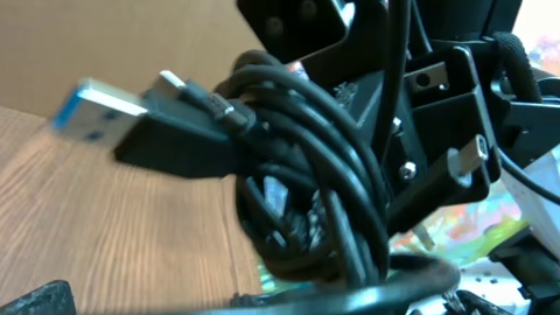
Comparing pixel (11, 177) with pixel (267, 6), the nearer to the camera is pixel (267, 6).
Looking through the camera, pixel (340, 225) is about 3.3 in away.
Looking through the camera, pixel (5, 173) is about 23.0 in away.
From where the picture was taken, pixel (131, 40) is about 28.6 in away.
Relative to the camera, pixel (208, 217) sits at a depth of 28.0 in.
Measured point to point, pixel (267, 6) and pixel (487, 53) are 5.8 in apart.
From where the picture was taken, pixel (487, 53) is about 9.2 in away.
